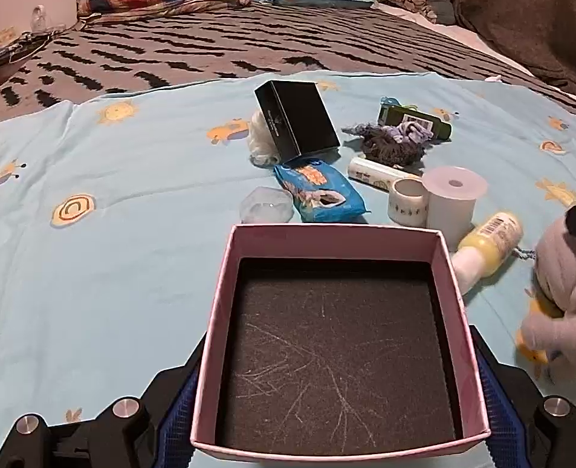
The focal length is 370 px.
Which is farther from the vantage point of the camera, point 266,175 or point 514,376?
point 266,175

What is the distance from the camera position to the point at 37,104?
513mm

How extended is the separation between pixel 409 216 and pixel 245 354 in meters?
0.197

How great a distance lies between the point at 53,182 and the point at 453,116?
0.488m

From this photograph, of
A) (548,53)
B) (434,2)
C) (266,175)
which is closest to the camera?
(266,175)

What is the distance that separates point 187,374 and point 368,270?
76 millimetres

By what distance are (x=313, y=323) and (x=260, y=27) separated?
101.8 centimetres

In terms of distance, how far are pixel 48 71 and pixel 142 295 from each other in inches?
31.82

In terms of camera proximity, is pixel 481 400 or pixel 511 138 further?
pixel 511 138

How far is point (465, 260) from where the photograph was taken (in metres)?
0.212

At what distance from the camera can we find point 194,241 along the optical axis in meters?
0.261

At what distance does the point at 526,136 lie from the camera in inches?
17.15

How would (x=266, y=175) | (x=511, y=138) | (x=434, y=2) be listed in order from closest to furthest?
(x=266, y=175)
(x=511, y=138)
(x=434, y=2)

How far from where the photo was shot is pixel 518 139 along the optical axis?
0.398m

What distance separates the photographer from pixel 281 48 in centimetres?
71.6

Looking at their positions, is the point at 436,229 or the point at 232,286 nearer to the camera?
the point at 232,286

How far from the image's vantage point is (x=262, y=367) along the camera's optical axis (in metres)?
0.109

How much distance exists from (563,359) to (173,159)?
14.18 inches

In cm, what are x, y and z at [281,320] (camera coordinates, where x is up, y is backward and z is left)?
(-2.9, -12.2, 0.2)

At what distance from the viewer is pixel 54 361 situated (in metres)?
0.180

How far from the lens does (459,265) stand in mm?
210

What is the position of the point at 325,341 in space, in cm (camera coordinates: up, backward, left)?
(-3.5, -11.6, -1.2)

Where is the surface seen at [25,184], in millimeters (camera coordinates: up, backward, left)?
(51, -319, 280)
